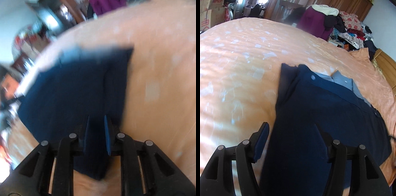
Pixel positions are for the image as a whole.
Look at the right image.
**How far back from the lens is the pale button located at (x=313, y=77)?**
~9.5 inches

**How far away does the orange bedspread located at (x=232, y=75) sit from the point where this was shot?**
~6.3 inches

**Length of the straight line joining point (x=255, y=102) and the pale button located at (x=313, y=77)?**
~6.3 inches

**Roughly how far is the grey-blue collared shirt located at (x=341, y=78) from the orange bedspread located at (x=232, y=75) in the actual scene?**
~14.0 inches

**Distance of point (x=264, y=29) from the lens?**
~15.9 inches

**Is point (x=335, y=141) or is the grey-blue collared shirt located at (x=341, y=78) the farther one from the camera?**
the grey-blue collared shirt located at (x=341, y=78)

**distance camera point (x=227, y=93)**
~5.3 inches

**Which one is closer to the lens, point (x=255, y=102) or point (x=350, y=105), in this image?**
point (x=255, y=102)

